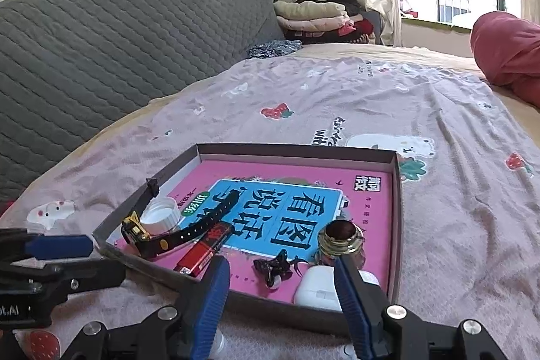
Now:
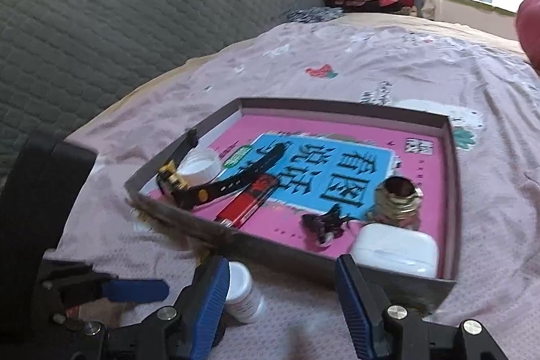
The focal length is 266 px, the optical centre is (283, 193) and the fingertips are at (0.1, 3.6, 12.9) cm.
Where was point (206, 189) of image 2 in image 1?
[166, 238]
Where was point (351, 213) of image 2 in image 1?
[299, 255]
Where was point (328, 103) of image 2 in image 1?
[280, 146]
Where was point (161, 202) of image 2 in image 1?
[126, 252]
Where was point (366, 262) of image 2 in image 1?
[310, 303]
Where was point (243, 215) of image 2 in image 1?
[200, 263]
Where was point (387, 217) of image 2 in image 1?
[330, 259]
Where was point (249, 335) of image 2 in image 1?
out of view
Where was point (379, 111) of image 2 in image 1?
[328, 152]
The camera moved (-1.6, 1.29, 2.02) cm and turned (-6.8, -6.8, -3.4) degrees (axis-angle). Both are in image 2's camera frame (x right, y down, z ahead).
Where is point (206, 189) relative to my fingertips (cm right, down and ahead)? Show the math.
Match in image 1: (166, 238)
Lens distortion: too large to triangulate
Depth by eye ≈ 23.0 cm
Right of the camera ≈ -6.9 cm
Down from the camera ≈ -0.4 cm
Offset = (right, down, depth) - fingertips = (-6.9, -0.4, 23.0) - (0.1, 3.6, 12.9) = (-7.0, -4.0, 10.1) cm
Between the fingers? no
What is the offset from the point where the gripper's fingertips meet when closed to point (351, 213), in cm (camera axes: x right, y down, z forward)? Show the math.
Match in image 1: (299, 255)
Lens distortion: too large to triangulate
Depth by eye ≈ 21.2 cm
Right of the camera ≈ 5.6 cm
Down from the camera ≈ 1.6 cm
Offset = (right, down, depth) - fingertips = (5.6, 1.6, 21.2) - (0.1, 3.6, 12.9) = (5.5, -2.0, 8.3) cm
Between the fingers? no
